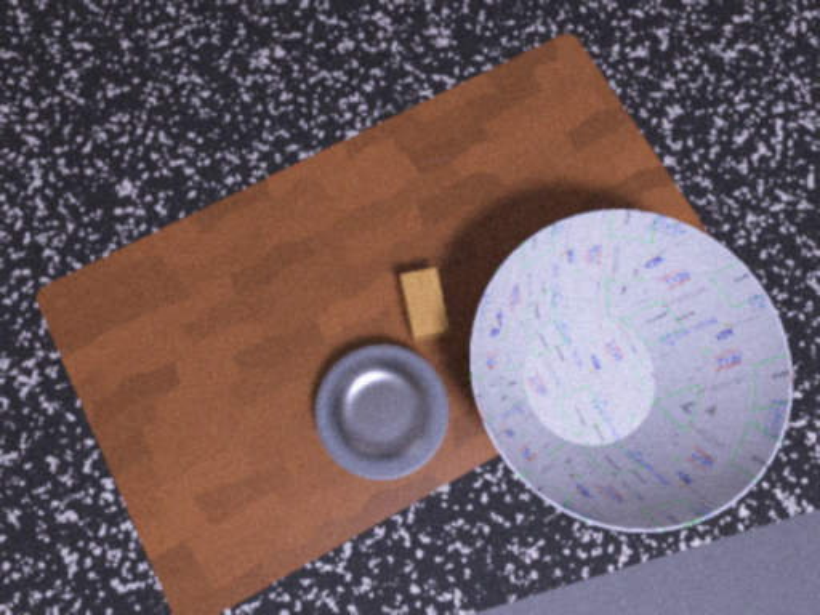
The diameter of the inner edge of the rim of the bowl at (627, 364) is 0.216 meters.
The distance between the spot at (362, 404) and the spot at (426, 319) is 0.087 meters.
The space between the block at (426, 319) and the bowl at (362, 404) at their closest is 0.010 meters.
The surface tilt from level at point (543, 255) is 63 deg.
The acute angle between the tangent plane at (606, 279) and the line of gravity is 31 deg.
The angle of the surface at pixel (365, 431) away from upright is 89 deg.
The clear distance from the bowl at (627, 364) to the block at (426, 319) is 0.043 meters.
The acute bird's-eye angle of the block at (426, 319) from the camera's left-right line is 78 deg.
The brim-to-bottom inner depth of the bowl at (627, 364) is 0.097 meters.
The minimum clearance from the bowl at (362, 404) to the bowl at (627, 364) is 0.044 meters.
